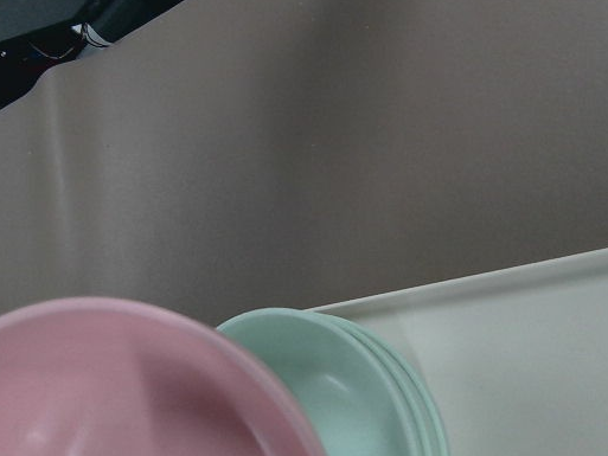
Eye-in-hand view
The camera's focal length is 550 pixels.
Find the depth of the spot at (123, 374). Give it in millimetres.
201

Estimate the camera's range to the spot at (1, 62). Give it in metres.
0.592

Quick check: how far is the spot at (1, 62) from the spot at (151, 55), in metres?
0.236

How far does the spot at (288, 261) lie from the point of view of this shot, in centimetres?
35.6

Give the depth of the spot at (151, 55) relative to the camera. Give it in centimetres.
46.8

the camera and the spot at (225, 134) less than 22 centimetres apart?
No

